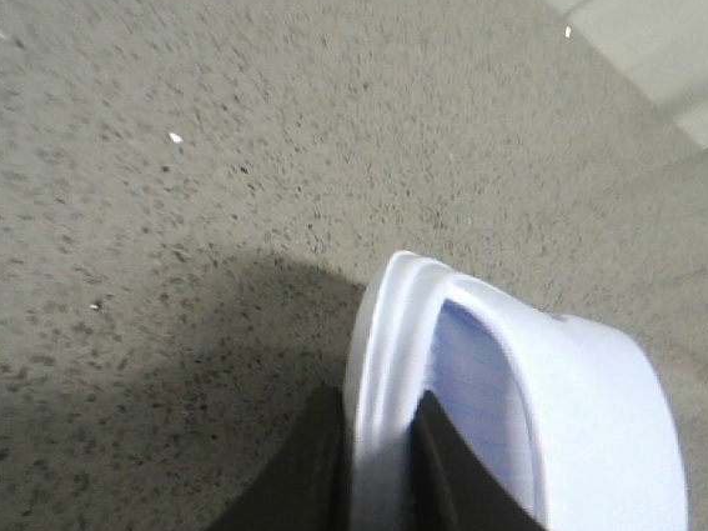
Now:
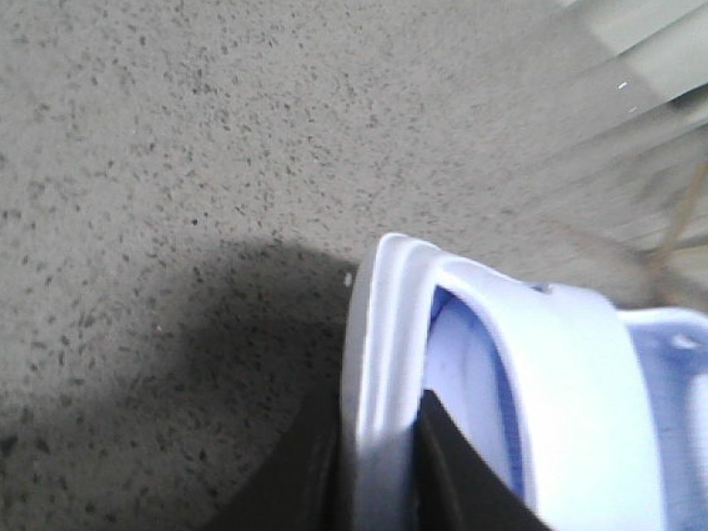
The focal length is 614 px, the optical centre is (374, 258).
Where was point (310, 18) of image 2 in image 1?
[502, 170]
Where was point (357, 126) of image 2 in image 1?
[529, 254]
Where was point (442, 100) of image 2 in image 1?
[592, 234]
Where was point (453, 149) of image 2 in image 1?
[598, 276]
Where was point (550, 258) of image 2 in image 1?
[674, 378]
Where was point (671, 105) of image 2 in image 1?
out of view
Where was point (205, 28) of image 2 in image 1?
[439, 181]
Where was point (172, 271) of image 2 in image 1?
hidden
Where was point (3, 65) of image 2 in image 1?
[337, 209]
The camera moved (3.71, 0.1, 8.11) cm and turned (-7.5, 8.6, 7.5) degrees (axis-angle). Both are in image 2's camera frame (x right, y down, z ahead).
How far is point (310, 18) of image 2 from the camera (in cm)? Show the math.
In image 1: (502, 170)
Lens distortion: small
Without the rotation = (502, 170) rotated by (7.5, -8.6, -7.5) degrees = (393, 78)
Shift in x = 393 − 310 = 83 px
Pixels from centre = 393 − 374 = 19 px
Depth = (focal length × move right − pixels from centre × move ahead) / shift = (614 × 3.71 − 19 × 8.11) / 83 = (2277.94 − 154.09) / 83 = 2123.85 / 83 = 25.6 cm
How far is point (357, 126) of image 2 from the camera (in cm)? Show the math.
In image 1: (529, 254)
Lens distortion: small
Without the rotation = (529, 254) rotated by (7.5, -8.6, -7.5) degrees = (428, 160)
Shift in x = 428 − 357 = 71 px
Pixels from centre = 428 − 374 = 54 px
Depth = (focal length × move right − pixels from centre × move ahead) / shift = (614 × 3.71 − 54 × 8.11) / 71 = (2277.94 − 437.94) / 71 = 1840 / 71 = 25.9 cm
